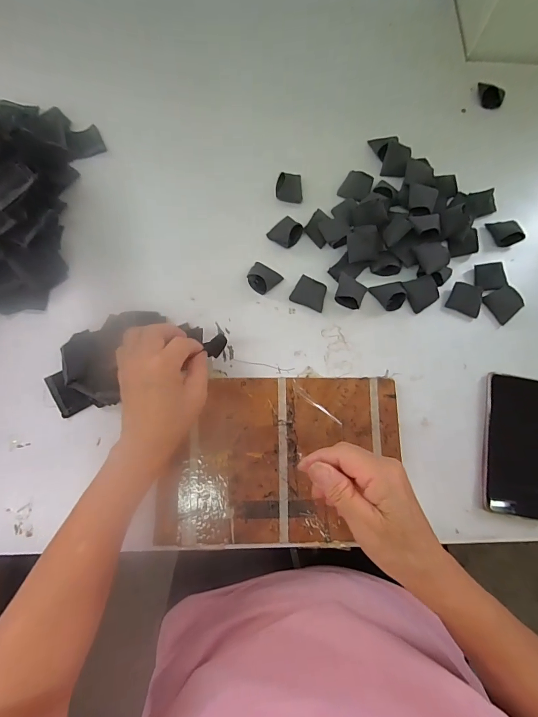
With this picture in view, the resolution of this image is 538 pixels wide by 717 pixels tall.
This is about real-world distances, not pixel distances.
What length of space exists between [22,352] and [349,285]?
40.3cm

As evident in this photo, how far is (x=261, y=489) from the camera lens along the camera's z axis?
38.7 centimetres

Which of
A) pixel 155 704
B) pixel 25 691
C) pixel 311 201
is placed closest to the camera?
pixel 25 691

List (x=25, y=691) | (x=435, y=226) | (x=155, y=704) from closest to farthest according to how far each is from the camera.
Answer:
1. (x=25, y=691)
2. (x=155, y=704)
3. (x=435, y=226)

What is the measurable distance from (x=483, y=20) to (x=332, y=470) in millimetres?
712

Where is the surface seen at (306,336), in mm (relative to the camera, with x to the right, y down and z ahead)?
(47, -28, 443)

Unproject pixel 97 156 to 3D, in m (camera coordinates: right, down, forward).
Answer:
(-0.241, -0.284, 0.495)

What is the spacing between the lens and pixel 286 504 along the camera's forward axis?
1.257 ft

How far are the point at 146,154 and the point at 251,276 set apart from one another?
263 millimetres

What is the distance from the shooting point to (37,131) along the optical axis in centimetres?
47.3

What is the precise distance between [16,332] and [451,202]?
58.3 centimetres

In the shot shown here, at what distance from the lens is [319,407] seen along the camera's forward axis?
0.408 m

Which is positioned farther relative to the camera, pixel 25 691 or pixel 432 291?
pixel 432 291

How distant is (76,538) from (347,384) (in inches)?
11.89

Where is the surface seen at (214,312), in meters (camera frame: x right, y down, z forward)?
(-0.069, -0.058, 0.444)

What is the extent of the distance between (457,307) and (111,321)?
17.17 inches

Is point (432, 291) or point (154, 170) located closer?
point (432, 291)

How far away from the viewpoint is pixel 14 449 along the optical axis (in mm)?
394

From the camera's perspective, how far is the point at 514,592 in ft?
3.469

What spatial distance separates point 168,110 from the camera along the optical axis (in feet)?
1.874

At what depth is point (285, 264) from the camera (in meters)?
0.460

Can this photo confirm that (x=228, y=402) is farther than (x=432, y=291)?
No

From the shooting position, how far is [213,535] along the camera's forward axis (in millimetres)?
374
